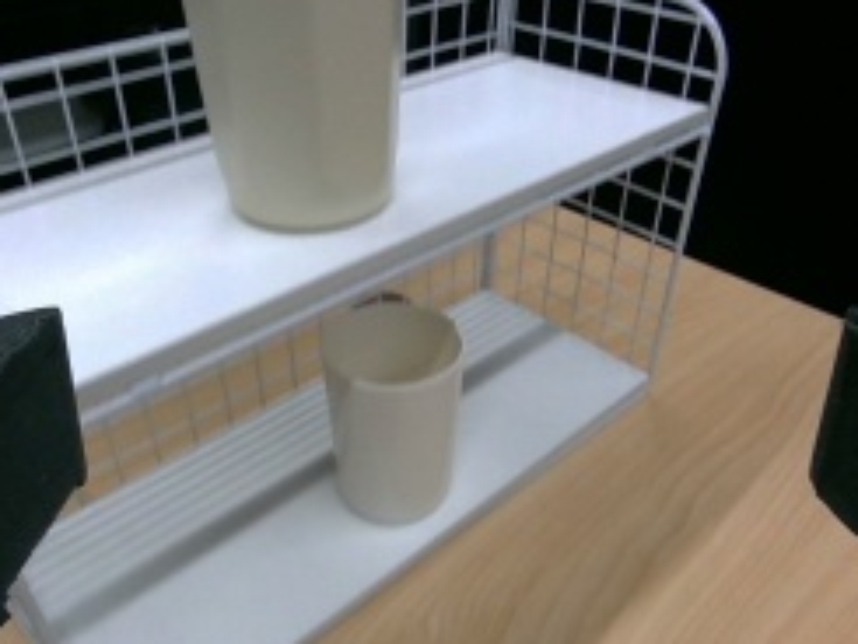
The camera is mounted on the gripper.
spatial distance the white shelf board at [194, 575] to the white cup at [390, 344]: 15.8 centimeters
the white cup at [390, 344] measured length: 11.9 centimeters
breadth of the white cup at [390, 344]: 6.3 centimeters
the white cup at [390, 344] depth estimate: 40.5 centimeters
